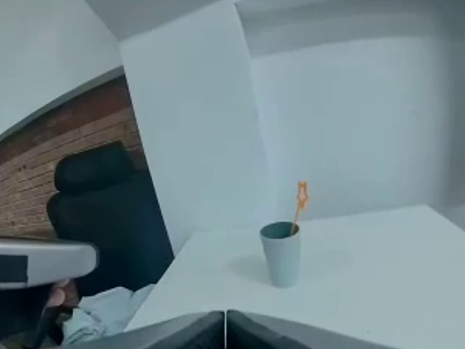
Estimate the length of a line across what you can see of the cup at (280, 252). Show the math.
Real span ≈ 13.0 cm
Endpoints: (280, 222), (280, 286)
Span in the image = 286 - 222 = 64 px
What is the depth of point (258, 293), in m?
0.454
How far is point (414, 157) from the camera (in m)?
0.740
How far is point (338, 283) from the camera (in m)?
0.428
